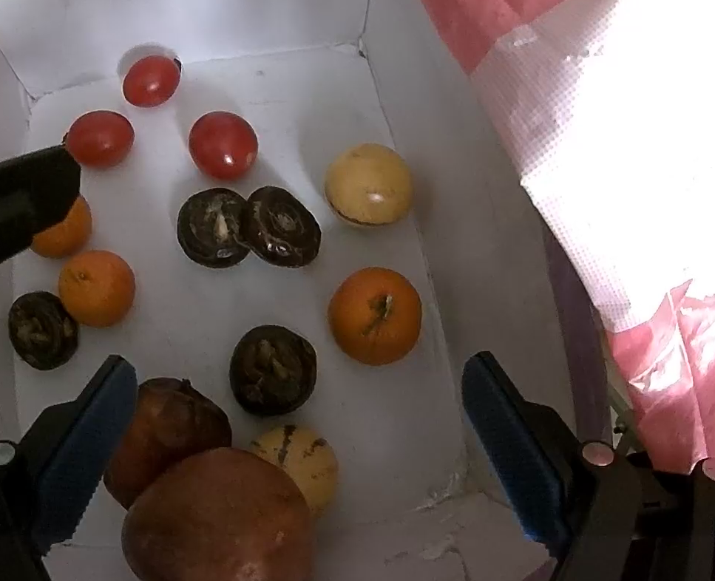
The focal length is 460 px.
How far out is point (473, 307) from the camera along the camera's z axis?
0.203m

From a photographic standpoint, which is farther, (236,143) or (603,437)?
(236,143)

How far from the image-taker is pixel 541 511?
0.233ft

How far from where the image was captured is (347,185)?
220 millimetres

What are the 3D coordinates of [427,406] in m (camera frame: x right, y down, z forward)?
(0.037, 0.060, 0.231)

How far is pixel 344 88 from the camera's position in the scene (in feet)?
0.882

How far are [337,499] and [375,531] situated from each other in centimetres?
2.6

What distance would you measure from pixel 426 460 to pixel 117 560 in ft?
0.558

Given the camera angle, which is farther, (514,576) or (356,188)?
(356,188)

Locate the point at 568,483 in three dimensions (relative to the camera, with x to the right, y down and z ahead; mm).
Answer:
(38, 35, 70)

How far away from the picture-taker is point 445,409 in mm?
232

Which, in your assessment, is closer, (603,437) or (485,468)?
(603,437)

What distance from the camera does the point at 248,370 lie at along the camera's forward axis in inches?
7.87

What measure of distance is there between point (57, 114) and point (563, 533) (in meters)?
0.328

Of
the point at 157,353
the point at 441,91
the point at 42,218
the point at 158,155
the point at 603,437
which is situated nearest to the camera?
the point at 42,218

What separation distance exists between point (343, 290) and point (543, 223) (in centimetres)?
9.8

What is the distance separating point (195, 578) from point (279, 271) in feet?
0.528

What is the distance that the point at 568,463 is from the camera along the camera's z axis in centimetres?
7.4

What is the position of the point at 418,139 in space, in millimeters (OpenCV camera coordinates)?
(33, -78, 229)

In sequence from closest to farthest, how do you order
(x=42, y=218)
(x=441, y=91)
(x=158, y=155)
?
(x=42, y=218)
(x=441, y=91)
(x=158, y=155)

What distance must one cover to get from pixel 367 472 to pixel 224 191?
16.1 cm

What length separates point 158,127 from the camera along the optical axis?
0.803ft

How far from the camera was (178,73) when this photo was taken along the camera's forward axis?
0.797 ft
